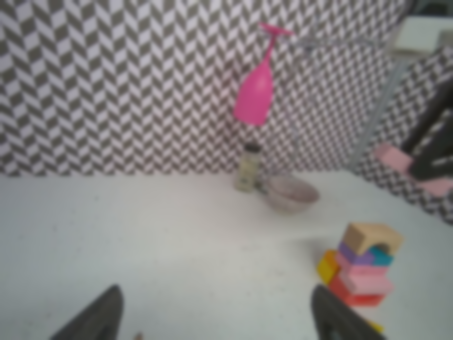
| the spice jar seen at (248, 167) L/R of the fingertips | Right. |
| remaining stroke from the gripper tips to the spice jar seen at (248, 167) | 38.4 cm. |
